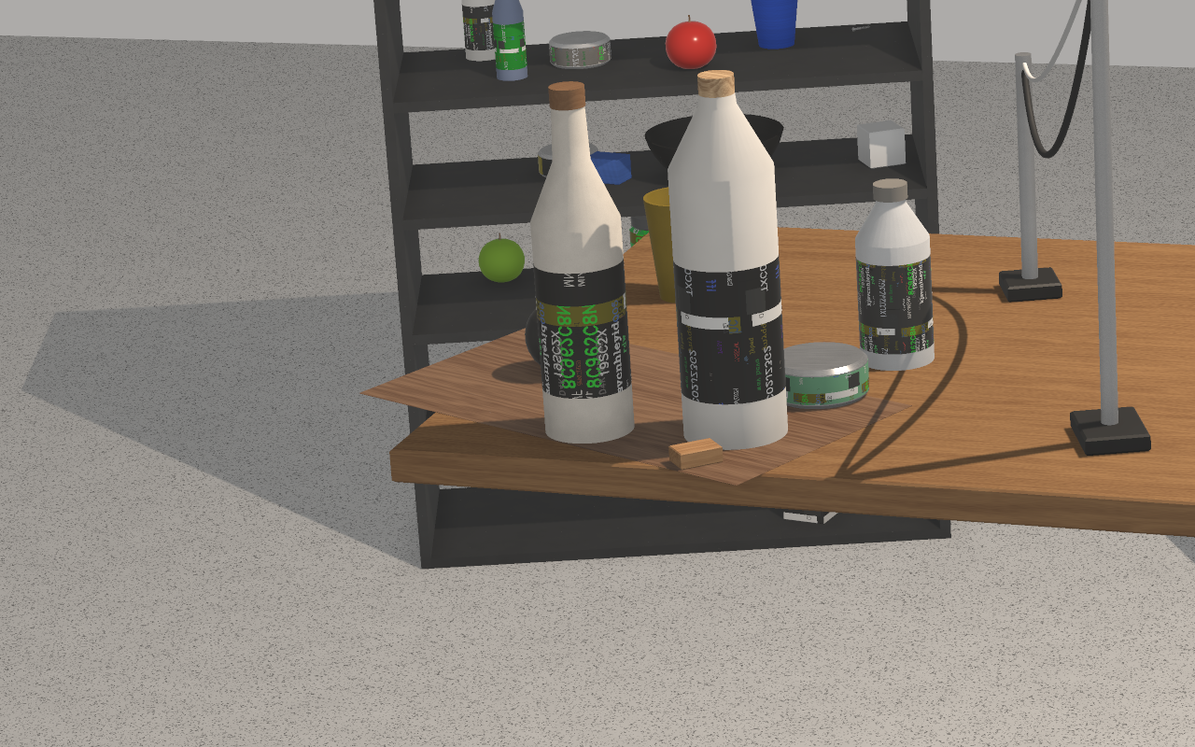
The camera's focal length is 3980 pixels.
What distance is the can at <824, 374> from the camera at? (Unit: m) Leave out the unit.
3.39
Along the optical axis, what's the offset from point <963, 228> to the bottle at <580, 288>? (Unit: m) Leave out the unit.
-3.68
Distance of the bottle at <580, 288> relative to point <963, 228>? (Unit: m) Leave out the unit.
3.74
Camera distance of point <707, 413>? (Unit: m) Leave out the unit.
3.32
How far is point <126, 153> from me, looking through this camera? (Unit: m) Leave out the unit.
7.85
